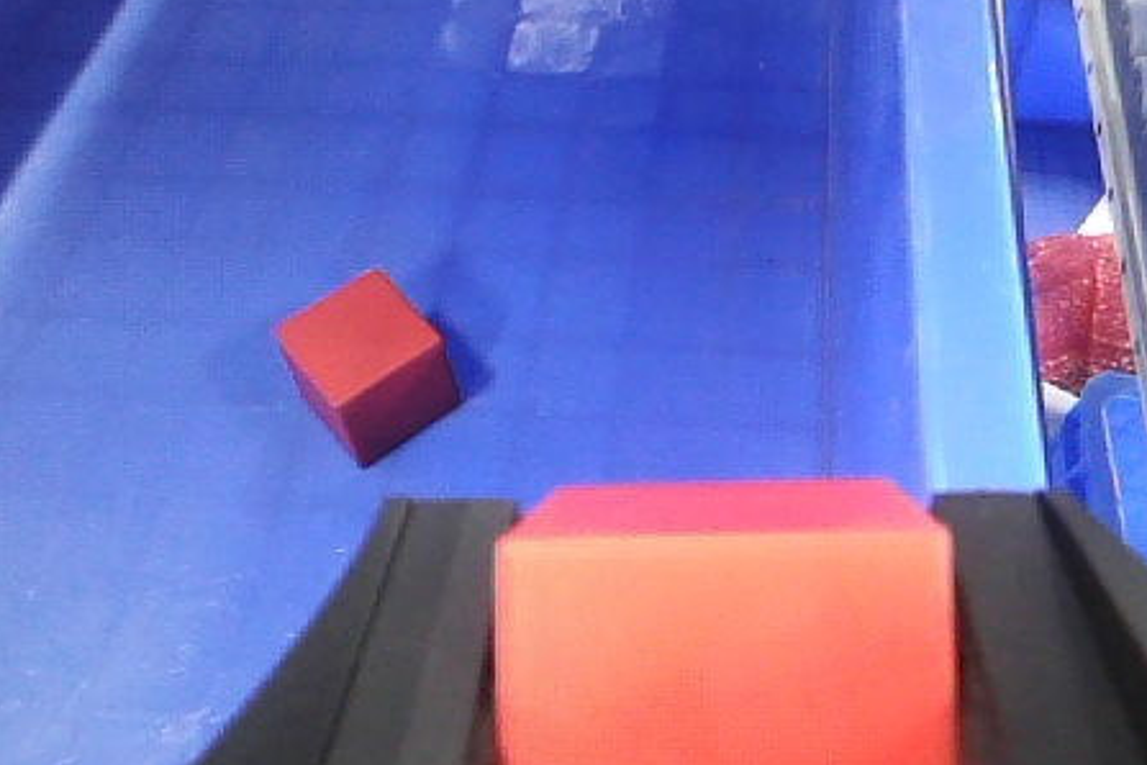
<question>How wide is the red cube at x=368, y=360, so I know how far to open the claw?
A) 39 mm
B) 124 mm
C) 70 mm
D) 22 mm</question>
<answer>A</answer>
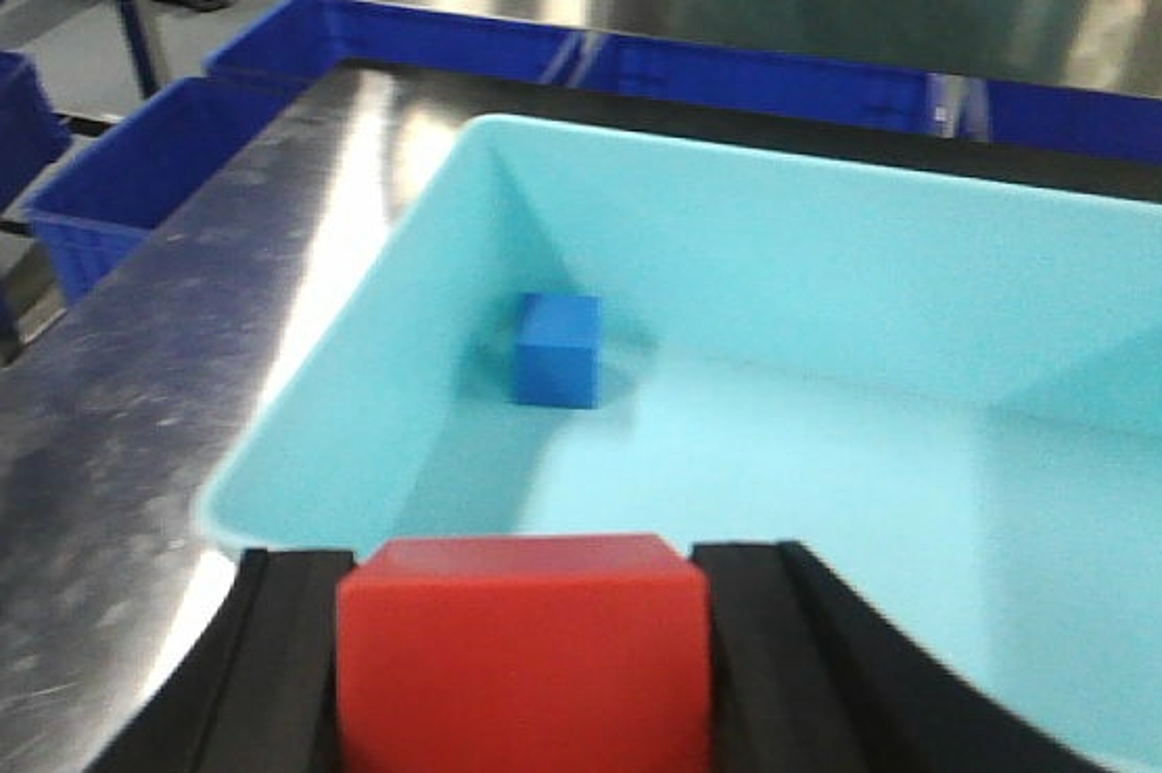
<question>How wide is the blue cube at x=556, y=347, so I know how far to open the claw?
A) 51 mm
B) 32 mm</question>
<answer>B</answer>
